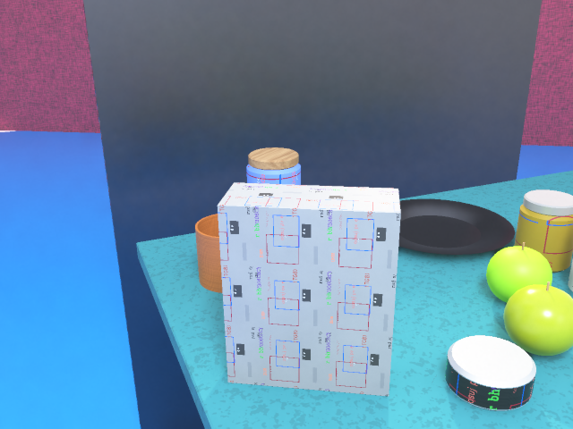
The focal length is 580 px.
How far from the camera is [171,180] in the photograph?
124.1 centimetres

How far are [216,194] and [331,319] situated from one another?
0.78 m

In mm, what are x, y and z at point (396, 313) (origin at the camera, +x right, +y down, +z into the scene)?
(138, 125, 725)

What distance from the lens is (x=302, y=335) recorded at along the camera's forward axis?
567 millimetres

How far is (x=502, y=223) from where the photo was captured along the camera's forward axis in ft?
3.12

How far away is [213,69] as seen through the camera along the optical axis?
119.5 cm

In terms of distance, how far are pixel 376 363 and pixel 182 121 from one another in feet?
2.59

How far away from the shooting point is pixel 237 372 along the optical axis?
0.59 meters

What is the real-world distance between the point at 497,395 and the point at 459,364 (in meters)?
0.04

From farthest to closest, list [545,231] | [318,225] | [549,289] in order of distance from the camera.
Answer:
[545,231] > [549,289] > [318,225]

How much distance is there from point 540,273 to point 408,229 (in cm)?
28.6

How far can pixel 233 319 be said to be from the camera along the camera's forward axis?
1.875 feet

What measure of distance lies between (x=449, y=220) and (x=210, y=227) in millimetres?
428

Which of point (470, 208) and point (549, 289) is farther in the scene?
point (470, 208)

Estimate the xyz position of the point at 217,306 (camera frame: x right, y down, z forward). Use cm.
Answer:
(-9.0, 11.9, 74.7)

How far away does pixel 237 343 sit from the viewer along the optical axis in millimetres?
581

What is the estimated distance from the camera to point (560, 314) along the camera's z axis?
602mm

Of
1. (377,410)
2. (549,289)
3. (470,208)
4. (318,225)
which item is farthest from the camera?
(470,208)

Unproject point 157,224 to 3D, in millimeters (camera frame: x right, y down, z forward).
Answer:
(-284, 23, 1264)

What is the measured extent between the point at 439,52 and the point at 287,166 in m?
0.73

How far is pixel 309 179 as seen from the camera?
1.37 meters

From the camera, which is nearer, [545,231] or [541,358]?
[541,358]
